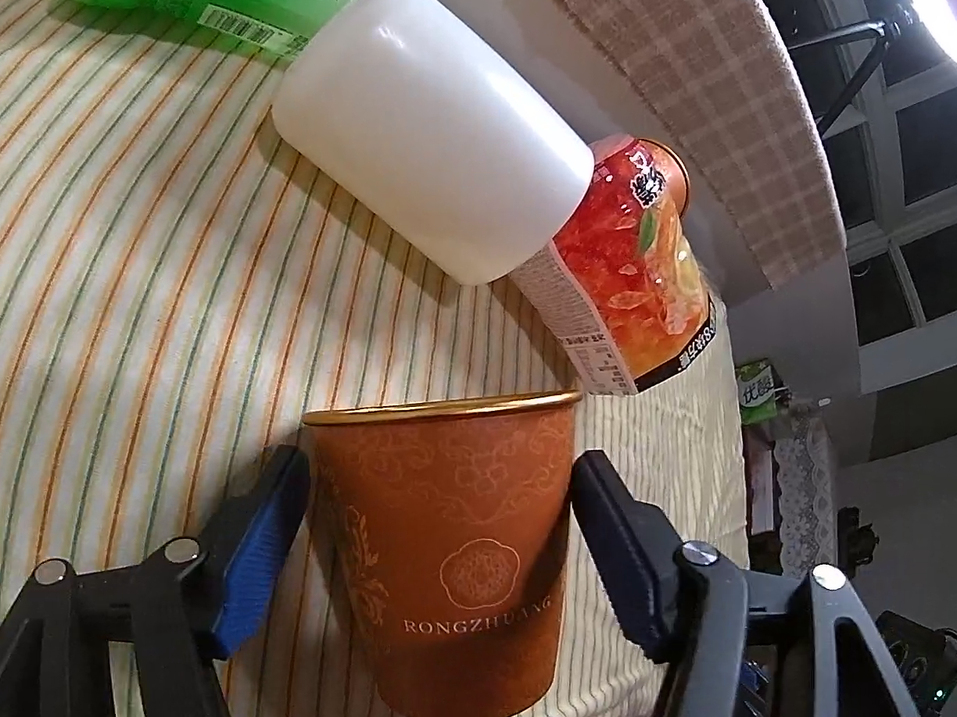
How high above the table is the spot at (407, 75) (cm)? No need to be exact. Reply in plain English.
Its height is 6 centimetres.
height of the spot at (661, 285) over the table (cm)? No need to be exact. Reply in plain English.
Its height is 7 centimetres.
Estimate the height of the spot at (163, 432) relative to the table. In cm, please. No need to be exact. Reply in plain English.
Its height is 0 centimetres.
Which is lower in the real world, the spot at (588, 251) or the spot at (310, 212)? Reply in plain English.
The spot at (310, 212) is lower.
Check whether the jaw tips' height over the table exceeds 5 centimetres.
no
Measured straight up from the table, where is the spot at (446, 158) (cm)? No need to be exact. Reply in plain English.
It's 5 centimetres up.
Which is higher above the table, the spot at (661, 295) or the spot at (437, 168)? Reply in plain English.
The spot at (661, 295) is higher.
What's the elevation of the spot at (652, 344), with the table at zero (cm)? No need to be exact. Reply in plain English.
Its height is 5 centimetres.
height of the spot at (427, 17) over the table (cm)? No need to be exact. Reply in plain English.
It's 7 centimetres up.
